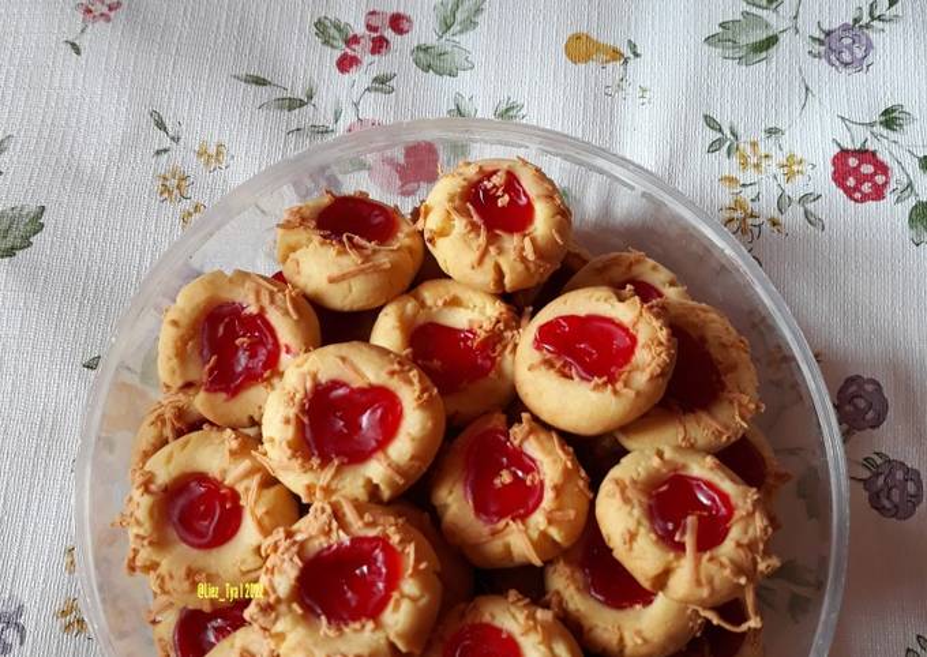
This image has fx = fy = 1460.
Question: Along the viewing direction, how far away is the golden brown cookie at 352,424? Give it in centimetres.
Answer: ~29.8 cm.

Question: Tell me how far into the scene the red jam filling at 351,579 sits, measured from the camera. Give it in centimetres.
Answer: ~28.8 cm.

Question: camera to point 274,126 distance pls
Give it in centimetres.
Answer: ~38.3 cm.

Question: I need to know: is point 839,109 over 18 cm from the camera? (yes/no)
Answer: Yes.

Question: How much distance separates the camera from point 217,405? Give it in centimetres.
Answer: ~31.1 cm.

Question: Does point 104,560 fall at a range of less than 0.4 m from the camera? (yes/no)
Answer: Yes.

